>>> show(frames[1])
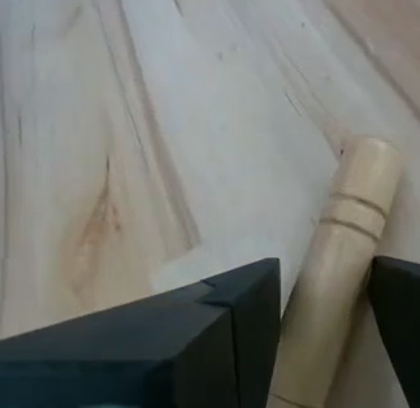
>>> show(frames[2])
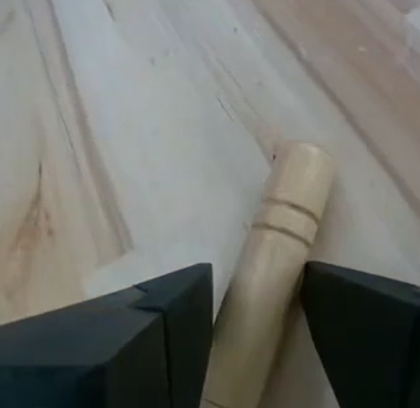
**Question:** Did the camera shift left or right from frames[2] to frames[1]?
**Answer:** left

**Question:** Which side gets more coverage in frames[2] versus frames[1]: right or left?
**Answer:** right

